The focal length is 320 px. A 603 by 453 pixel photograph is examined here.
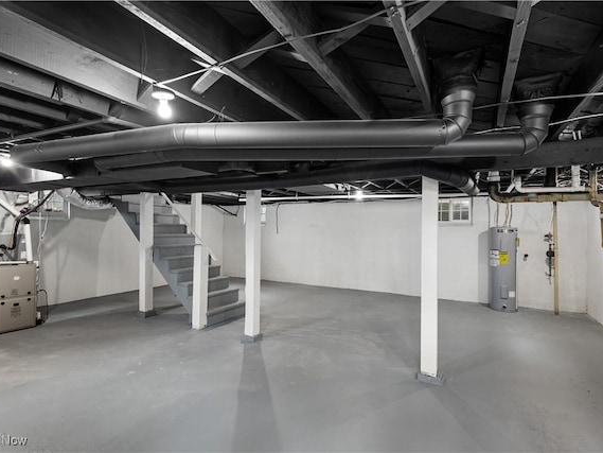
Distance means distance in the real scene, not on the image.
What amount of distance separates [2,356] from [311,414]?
316 cm

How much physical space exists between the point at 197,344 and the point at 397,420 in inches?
89.3

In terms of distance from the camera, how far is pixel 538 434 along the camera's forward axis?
1985 mm

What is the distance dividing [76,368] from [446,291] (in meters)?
5.47

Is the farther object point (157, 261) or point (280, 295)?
point (280, 295)

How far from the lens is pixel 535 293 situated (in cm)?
510

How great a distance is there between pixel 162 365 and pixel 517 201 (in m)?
4.12

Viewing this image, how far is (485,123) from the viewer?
230 cm

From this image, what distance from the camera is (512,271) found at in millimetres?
4860

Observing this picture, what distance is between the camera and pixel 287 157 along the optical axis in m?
1.94

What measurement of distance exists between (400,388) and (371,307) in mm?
2678

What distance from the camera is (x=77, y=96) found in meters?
1.68

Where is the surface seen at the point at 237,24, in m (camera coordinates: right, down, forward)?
(-0.25, -0.81, 1.29)

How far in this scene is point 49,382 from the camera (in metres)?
2.65

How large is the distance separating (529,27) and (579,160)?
1229 mm

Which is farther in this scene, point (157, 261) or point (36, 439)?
point (157, 261)

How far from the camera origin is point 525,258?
517 cm

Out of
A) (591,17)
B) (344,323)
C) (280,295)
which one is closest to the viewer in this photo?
(591,17)

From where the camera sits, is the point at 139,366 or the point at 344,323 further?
the point at 344,323

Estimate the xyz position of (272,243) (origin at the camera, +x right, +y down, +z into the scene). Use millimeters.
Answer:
(-687, 414, 7741)

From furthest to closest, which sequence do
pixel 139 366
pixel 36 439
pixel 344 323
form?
pixel 344 323, pixel 139 366, pixel 36 439

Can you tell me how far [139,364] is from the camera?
301 centimetres

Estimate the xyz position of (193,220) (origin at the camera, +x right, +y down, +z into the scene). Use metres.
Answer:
(-1.40, -0.08, 4.16)
